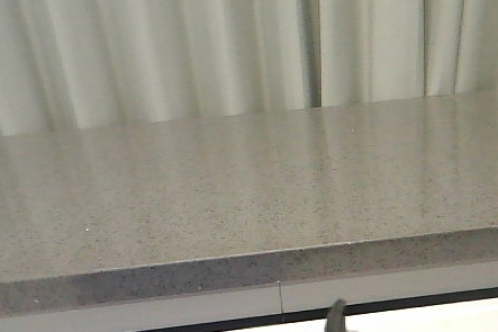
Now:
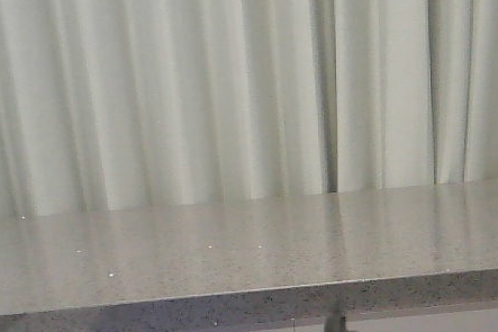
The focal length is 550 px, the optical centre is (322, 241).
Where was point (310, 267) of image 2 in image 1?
[295, 221]
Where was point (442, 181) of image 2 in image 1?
[432, 93]
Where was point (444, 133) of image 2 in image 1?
[436, 39]
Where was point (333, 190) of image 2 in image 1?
[317, 104]
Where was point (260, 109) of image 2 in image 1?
[235, 14]
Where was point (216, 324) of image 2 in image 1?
[200, 288]
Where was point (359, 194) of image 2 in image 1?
[344, 109]
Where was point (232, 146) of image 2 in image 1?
[206, 57]
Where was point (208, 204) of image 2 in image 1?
[184, 121]
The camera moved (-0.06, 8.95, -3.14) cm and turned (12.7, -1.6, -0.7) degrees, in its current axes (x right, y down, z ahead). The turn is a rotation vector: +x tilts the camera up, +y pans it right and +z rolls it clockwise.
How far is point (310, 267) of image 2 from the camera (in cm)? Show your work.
In image 1: (295, 221)
Lens distortion: small
Corrected for the turn = (295, 221) rotated by (-12.7, 1.6, 0.7) degrees = (310, 344)
Shift in y = 344 − 267 = 77 px
Pixels from centre = 344 − 241 = 103 px
Depth = (focal length × move down − pixels from centre × move ahead) ÷ shift = (550 × 8.95 − 103 × (-3.14)) ÷ 77 = (4922.5 − (-323.42)) ÷ 77 = 5245.92 ÷ 77 = 68.1 cm
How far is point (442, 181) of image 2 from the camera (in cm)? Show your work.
In image 1: (432, 93)
Lens distortion: small
Corrected for the turn = (432, 93) rotated by (-12.7, 1.6, 0.7) degrees = (445, 219)
Shift in y = 219 − 181 = 38 px
Pixels from centre = 219 − 241 = -22 px
Depth = (focal length × move down − pixels from centre × move ahead) ÷ shift = (550 × 8.95 − (-22) × (-3.14)) ÷ 38 = (4922.5 − 69.08) ÷ 38 = 4853.42 ÷ 38 = 127.7 cm
